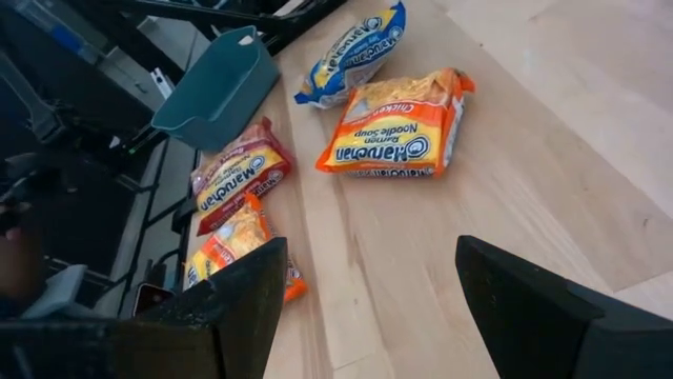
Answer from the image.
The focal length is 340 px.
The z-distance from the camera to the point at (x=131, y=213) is 107.9 in.
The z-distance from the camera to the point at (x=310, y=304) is 11.4 in.
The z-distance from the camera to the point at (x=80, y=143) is 26.0 in.
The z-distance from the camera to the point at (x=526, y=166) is 9.8 in.
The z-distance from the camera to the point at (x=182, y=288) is 15.7 in.
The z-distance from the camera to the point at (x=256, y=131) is 17.0 in.
